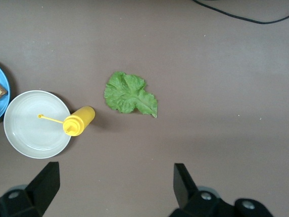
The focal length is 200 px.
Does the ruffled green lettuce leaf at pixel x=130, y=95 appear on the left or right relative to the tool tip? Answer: right
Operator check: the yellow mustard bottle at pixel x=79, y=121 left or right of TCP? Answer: left
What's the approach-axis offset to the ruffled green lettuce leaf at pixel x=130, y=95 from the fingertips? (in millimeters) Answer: 391
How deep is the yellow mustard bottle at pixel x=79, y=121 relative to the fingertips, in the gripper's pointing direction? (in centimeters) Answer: 26.9
